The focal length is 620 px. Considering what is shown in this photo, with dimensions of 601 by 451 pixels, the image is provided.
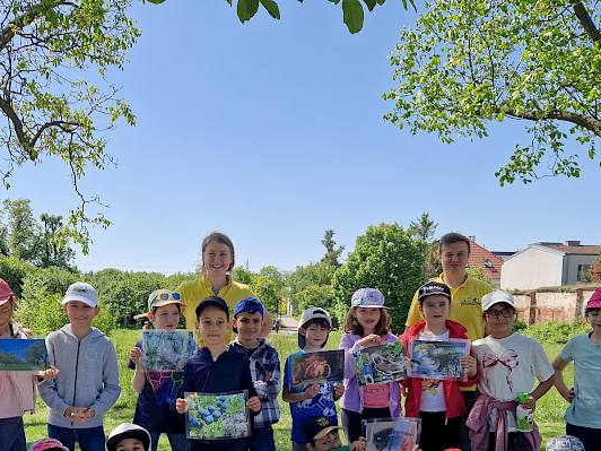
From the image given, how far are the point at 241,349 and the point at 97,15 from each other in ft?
19.0

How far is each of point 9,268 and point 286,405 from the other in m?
49.8

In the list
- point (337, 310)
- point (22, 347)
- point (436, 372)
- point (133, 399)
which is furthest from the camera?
point (337, 310)

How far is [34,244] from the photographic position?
238ft

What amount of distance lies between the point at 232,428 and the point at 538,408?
9779mm

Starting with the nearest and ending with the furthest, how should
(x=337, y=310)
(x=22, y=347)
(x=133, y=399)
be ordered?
(x=22, y=347) → (x=133, y=399) → (x=337, y=310)

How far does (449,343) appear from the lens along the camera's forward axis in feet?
15.5

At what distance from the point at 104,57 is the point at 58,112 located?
1.17 meters

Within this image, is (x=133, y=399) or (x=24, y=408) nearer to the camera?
(x=24, y=408)

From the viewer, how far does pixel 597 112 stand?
381 inches

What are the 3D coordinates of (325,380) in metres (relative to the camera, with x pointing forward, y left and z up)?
(4.49, -0.18, -1.12)

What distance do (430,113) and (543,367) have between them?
23.4 feet

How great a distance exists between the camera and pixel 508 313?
493cm

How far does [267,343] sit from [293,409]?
619 millimetres

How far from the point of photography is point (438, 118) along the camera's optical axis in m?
11.2

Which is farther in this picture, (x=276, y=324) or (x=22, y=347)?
(x=276, y=324)

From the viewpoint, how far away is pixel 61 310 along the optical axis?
1916 cm

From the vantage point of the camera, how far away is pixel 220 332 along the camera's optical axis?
428 centimetres

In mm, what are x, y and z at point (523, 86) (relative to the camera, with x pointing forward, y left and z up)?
(9857, -3394, 2132)

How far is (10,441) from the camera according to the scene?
4094mm

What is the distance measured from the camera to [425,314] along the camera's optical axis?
500cm

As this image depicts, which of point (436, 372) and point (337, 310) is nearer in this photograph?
point (436, 372)

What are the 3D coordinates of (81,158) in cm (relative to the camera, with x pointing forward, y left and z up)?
(993, 363, 111)
